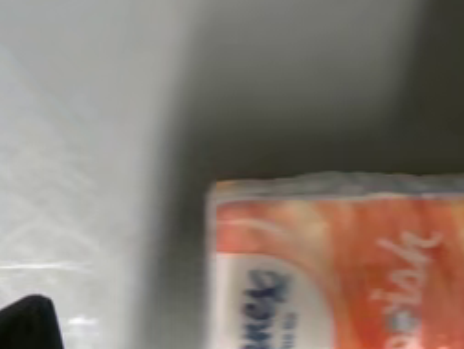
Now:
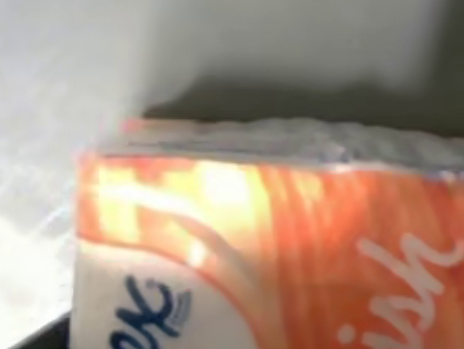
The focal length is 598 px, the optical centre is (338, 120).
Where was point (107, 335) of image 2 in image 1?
moved
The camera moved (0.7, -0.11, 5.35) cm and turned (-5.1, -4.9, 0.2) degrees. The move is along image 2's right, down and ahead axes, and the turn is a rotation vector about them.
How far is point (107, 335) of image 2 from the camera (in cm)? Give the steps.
Match in image 1: it moved, so can't triangulate
Depth by eye ≈ 6.8 cm
